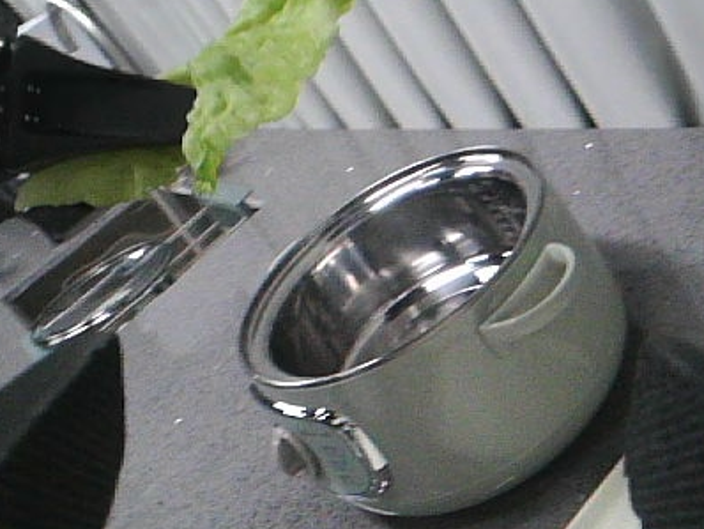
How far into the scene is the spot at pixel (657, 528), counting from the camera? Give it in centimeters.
That's 11.2 cm.
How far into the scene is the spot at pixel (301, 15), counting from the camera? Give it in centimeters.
That's 36.6 cm.
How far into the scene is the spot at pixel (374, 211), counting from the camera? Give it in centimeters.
That's 67.7 cm.
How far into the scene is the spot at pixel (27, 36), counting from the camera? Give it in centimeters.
That's 35.1 cm.
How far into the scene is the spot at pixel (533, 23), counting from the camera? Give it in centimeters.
That's 84.3 cm.
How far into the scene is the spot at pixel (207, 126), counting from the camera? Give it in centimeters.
That's 36.0 cm.
